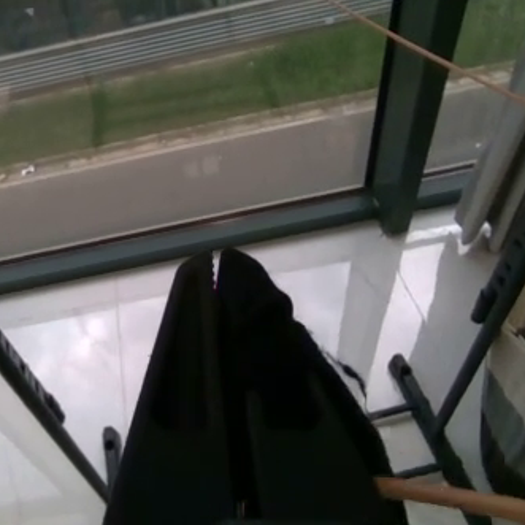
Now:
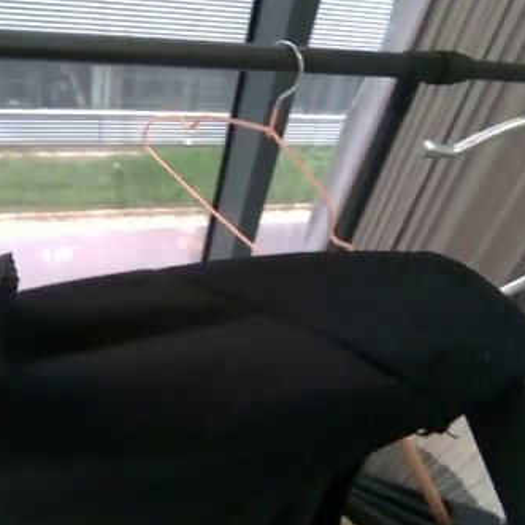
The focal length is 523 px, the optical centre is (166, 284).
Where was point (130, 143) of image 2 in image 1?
[265, 36]
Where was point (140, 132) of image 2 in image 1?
[274, 21]
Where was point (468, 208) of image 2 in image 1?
out of view
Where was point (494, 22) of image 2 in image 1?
out of view
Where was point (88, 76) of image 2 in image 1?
out of view
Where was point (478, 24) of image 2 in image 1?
out of view
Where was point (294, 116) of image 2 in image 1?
out of view
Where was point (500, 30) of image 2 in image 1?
out of view
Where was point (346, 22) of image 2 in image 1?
out of view
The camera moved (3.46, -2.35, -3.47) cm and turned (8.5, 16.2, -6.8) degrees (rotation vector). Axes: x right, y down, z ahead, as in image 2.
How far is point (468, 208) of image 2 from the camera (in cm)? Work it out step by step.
Same point in image 1: out of view, so can't triangulate
Depth by eye ≈ 152.6 cm
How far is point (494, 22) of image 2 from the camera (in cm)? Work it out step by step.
Same point in image 1: out of view, so can't triangulate
Depth by eye ≈ 114.1 cm
